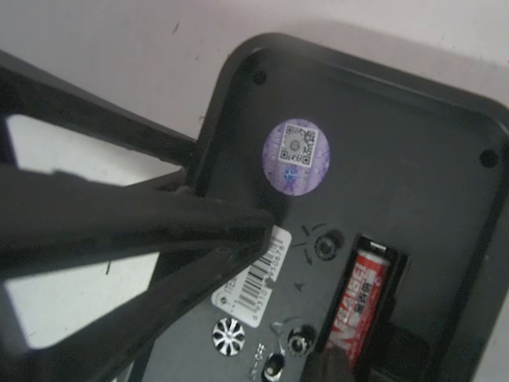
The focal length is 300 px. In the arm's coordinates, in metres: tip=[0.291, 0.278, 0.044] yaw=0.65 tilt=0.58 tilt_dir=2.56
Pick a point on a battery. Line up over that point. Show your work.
Battery: pixel (360, 301)
Spot straight below the gripper: (303, 347)
Error right in the image ≈ 0.019 m
Error up in the image ≈ 0.017 m
Image right, in the arm's axes = (cos(yaw), sin(yaw)) = (cos(0.65), sin(0.65)) = (0.796, 0.605)
Image up, in the arm's axes = (-sin(yaw), cos(yaw)) = (-0.605, 0.796)
Move = error right × image right + error up × image up = 0.019 × (0.796, 0.605) + 0.017 × (-0.605, 0.796) = (0.005, 0.025) m
Target = tip + move = (0.291, 0.278) + (0.005, 0.025) = (0.296, 0.303) m
Length of the move = √(0.005² + 0.025²) = 0.025 m
Lined up already (within 0.02 m)? 0.025 ≥ 0.02, so no
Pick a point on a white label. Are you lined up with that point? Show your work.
White label: pixel (260, 285)
Spot straight below the gripper: (303, 347)
Error right in the image ≈ -0.017 m
Error up in the image ≈ 0.019 m
Image right, in the arm's axes = (cos(yaw), sin(yaw)) = (cos(0.65), sin(0.65)) = (0.796, 0.605)
Image up, in the arm's axes = (-sin(yaw), cos(yaw)) = (-0.605, 0.796)
Move = error right × image right + error up × image up = -0.017 × (0.796, 0.605) + 0.019 × (-0.605, 0.796) = (-0.025, 0.005) m
Target = tip + move = (0.291, 0.278) + (-0.025, 0.005) = (0.266, 0.283) m
Length of the move = √((-0.025)² + 0.005²) = 0.025 m
Lined up (within 0.02 m)? 0.025 ≥ 0.02, so no
